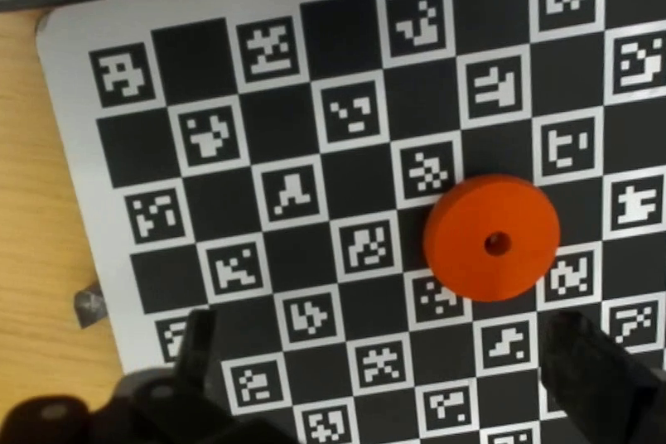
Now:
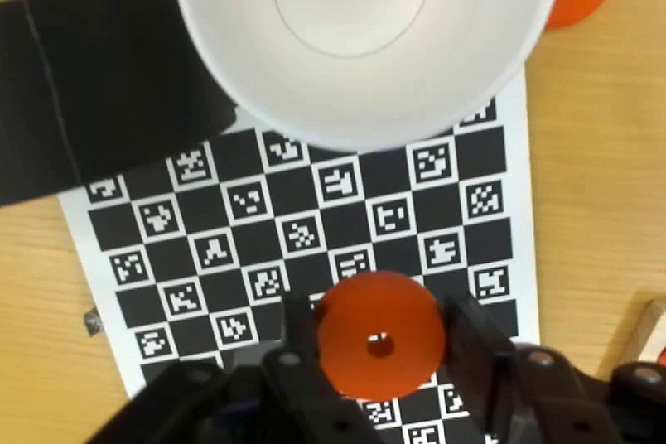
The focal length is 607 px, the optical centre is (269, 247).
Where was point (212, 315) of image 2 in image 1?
[278, 295]
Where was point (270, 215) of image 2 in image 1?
[384, 138]
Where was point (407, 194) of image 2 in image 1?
[597, 111]
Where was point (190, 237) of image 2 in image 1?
[257, 169]
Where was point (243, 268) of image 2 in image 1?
[334, 222]
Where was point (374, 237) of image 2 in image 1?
[539, 178]
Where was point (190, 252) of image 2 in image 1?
[253, 193]
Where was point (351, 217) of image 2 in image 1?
[508, 145]
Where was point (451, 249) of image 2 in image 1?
[650, 202]
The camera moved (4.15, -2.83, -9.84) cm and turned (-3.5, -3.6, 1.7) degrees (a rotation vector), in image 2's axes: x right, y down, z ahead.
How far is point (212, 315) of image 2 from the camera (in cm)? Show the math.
Match in image 1: (278, 295)
Lens distortion: small
Without the rotation = (278, 295) rotated by (3.5, 3.6, -1.7) degrees = (317, 257)
Disparity in x = 317 − 212 = 105 px
Pixels from centre = 317 − 269 = 48 px
Depth = (focal length × move right − pixels from centre × move ahead) / disparity = (607 × 4.15 − 48 × (-9.84)) / 105 = (2519.05 − (-472.32)) / 105 = 2991.37 / 105 = 28.5 cm
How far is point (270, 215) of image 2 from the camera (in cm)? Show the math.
Match in image 1: (384, 138)
Lens distortion: small
Without the rotation = (384, 138) rotated by (3.5, 3.6, -1.7) degrees = (422, 93)
Disparity in x = 422 − 270 = 152 px
Pixels from centre = 422 − 269 = 153 px
Depth = (focal length × move right − pixels from centre × move ahead) / disparity = (607 × 4.15 − 153 × (-9.84)) / 152 = (2519.05 − (-1505.52)) / 152 = 4024.57 / 152 = 26.5 cm
